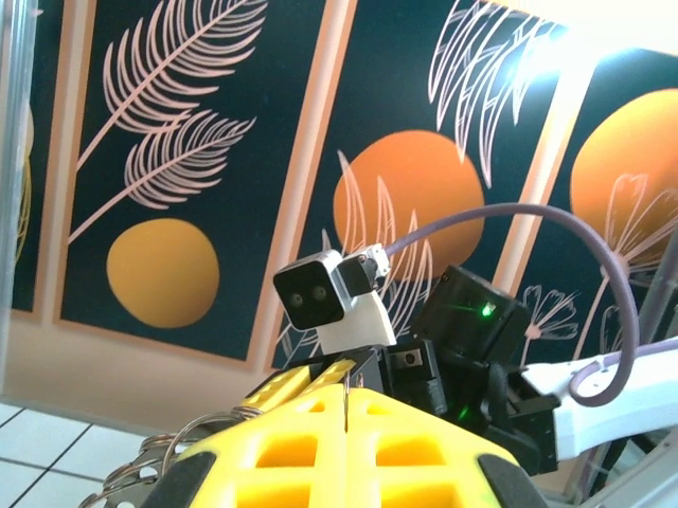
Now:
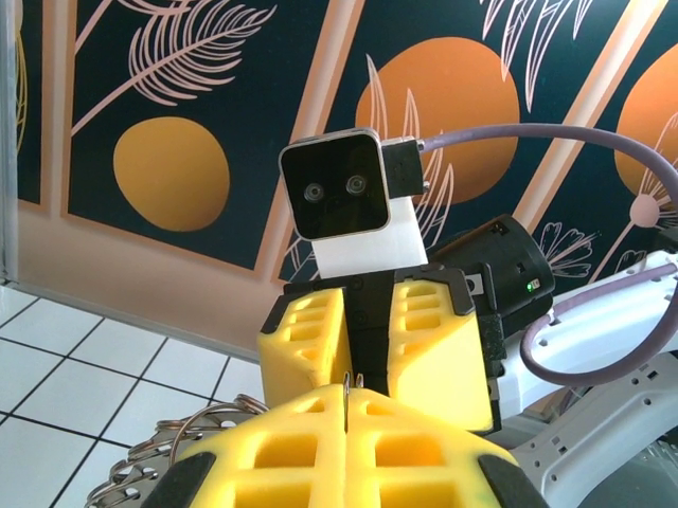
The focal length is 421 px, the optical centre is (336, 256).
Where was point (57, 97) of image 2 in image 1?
[57, 210]
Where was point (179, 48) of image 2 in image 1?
[170, 158]
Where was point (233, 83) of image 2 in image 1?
[220, 184]
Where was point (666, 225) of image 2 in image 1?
[640, 279]
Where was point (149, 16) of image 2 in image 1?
[144, 135]
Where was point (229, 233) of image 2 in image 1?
[220, 325]
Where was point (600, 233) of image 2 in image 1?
[579, 292]
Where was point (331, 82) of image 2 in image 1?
[308, 176]
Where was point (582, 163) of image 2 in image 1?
[546, 229]
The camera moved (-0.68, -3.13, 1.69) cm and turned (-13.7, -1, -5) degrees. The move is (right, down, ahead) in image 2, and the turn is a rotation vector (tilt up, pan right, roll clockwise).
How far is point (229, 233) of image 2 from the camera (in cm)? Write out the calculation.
Match in image 1: (220, 325)
Lens distortion: small
Corrected for the turn = (220, 325) rotated by (13.7, 1, 5) degrees = (228, 214)
Shift in y = 214 - 233 = -19 px
Pixels from centre = 214 - 256 = -42 px
Depth = (focal length * move down - pixels from centre * move ahead) / shift = (421 * (-3.13) - (-42) * 1.69) / (-19) = (-1317.73 - (-70.98)) / (-19) = -1246.75 / (-19) = 65.6 cm
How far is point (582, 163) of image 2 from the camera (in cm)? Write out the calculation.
Match in image 1: (546, 229)
Lens distortion: small
Corrected for the turn = (546, 229) rotated by (13.7, 1, 5) degrees = (570, 144)
Shift in y = 144 - 163 = -19 px
Pixels from centre = 144 - 256 = -112 px
Depth = (focal length * move down - pixels from centre * move ahead) / shift = (421 * (-3.13) - (-112) * 1.69) / (-19) = (-1317.73 - (-189.28)) / (-19) = -1128.45 / (-19) = 59.4 cm
